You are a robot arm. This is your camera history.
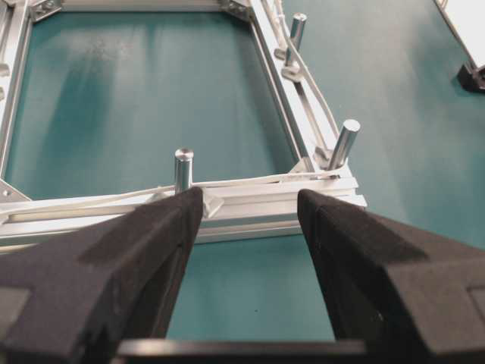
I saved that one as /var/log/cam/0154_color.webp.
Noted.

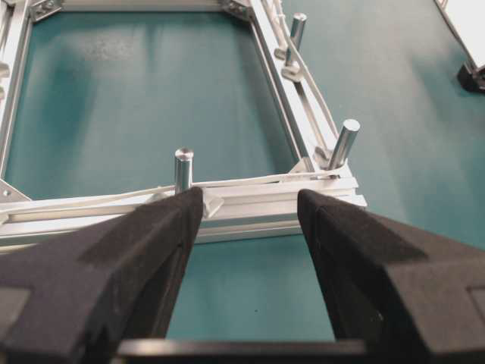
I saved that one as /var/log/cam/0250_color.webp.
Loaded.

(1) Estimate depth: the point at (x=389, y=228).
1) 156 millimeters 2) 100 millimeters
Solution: 2
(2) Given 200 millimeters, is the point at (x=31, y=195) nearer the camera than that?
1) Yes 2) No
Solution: 2
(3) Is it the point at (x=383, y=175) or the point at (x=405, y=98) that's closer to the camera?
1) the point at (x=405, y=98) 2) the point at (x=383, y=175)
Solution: 2
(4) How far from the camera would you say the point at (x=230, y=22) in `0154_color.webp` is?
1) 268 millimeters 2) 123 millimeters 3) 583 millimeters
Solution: 3
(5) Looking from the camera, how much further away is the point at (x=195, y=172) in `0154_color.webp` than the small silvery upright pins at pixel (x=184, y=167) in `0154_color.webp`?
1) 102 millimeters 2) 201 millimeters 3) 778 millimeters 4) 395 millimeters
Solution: 1
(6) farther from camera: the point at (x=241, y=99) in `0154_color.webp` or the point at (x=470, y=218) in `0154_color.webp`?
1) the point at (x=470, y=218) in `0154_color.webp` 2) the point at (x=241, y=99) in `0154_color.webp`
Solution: 2
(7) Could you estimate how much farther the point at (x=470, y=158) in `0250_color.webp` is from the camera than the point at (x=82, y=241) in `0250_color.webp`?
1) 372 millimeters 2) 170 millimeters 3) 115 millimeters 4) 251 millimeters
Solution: 1
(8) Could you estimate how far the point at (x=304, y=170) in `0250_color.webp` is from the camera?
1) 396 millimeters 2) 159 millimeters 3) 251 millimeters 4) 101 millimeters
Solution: 1
